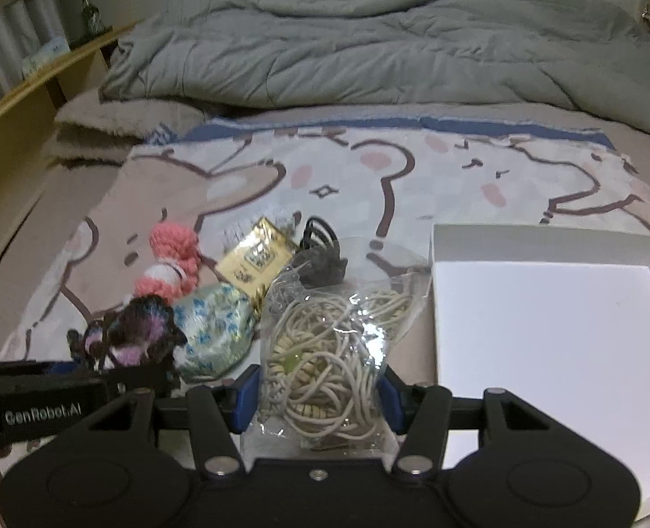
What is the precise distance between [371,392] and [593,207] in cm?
43.8

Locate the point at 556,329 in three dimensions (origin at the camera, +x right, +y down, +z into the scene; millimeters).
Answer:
(216, 56, 246)

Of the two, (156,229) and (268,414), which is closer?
(268,414)

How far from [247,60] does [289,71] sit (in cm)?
9.6

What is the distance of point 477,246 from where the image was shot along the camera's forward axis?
299 millimetres

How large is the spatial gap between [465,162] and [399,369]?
1.067 feet

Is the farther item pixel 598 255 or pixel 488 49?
pixel 488 49

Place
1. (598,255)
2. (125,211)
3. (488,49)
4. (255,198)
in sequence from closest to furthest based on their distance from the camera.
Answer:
(598,255) < (255,198) < (125,211) < (488,49)

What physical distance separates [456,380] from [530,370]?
0.229 ft

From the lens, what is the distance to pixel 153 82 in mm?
574

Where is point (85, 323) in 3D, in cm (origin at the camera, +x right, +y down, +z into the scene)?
(-31.0, 7.1, 33.9)

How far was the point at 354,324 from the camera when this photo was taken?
127 millimetres

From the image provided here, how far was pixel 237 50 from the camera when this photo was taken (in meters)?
0.606

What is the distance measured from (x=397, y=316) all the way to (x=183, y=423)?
9.2cm

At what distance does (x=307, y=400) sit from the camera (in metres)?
0.113

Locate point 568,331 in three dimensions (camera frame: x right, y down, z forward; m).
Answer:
(0.229, 0.058, 0.242)

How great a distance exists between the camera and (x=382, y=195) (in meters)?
0.402

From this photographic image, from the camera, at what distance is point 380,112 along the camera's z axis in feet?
1.921

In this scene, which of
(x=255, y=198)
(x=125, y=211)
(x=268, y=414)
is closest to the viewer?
(x=268, y=414)

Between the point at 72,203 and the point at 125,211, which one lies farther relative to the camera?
the point at 72,203

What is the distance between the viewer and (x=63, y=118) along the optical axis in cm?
56.3

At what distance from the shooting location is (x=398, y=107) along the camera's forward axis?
1.977 ft

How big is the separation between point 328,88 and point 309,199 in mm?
354
